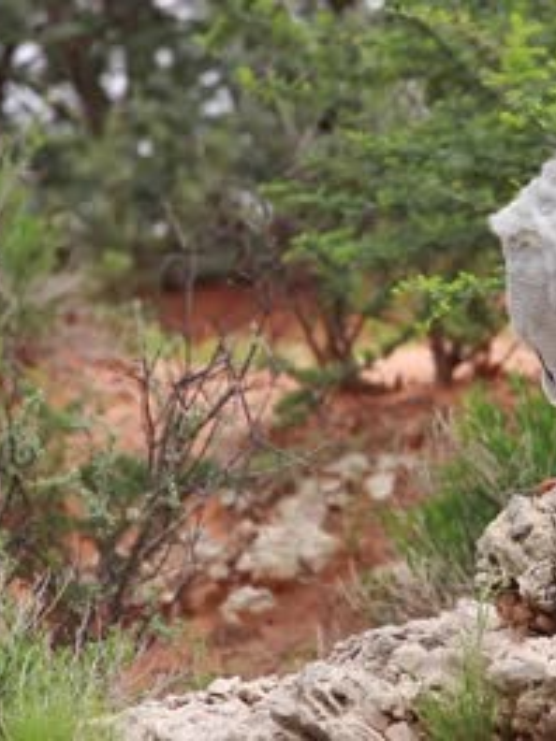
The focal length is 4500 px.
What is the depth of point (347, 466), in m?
22.187
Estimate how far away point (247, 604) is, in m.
20.734
